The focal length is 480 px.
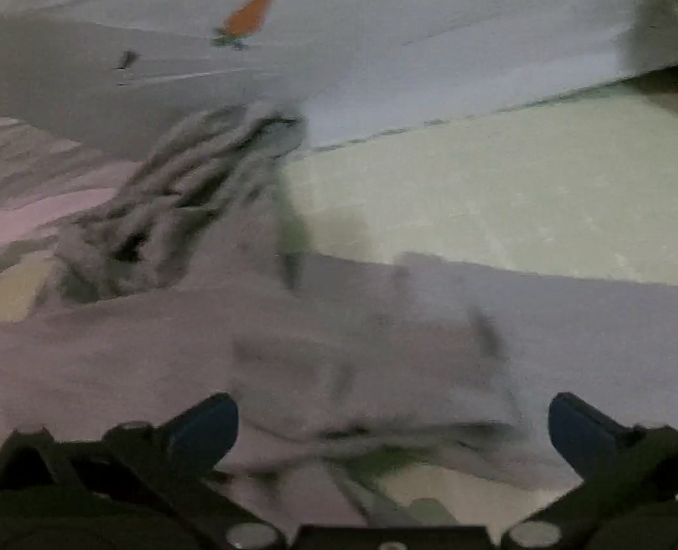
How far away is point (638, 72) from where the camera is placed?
42.5cm

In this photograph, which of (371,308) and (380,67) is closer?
(371,308)

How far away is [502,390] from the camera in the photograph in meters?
0.237

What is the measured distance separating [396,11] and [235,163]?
0.195 meters

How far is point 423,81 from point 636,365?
31.8 centimetres

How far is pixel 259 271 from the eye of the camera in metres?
0.305

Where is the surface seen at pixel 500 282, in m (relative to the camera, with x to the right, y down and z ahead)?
(0.101, 0.004, 0.292)

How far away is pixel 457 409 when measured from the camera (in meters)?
0.233

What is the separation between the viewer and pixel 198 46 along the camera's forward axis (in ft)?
1.211

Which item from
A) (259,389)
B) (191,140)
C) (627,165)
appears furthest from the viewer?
(191,140)

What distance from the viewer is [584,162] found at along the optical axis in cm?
36.7

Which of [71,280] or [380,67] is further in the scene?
[380,67]

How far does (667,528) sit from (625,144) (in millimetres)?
426

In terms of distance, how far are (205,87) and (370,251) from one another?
219 mm

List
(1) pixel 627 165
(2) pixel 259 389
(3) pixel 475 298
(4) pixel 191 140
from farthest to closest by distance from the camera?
(4) pixel 191 140, (1) pixel 627 165, (3) pixel 475 298, (2) pixel 259 389

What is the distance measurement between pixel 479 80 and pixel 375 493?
1.262ft

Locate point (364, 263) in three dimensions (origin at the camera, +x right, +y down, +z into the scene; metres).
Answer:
(0.017, -0.008, 0.329)

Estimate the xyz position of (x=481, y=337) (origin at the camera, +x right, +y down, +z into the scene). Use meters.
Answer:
(0.080, 0.036, 0.265)

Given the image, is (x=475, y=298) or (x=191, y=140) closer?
(x=475, y=298)

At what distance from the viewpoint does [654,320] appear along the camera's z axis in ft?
0.792

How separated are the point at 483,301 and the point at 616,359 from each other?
8.8 centimetres

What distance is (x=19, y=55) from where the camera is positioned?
1.109ft

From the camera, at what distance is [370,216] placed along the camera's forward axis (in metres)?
0.370
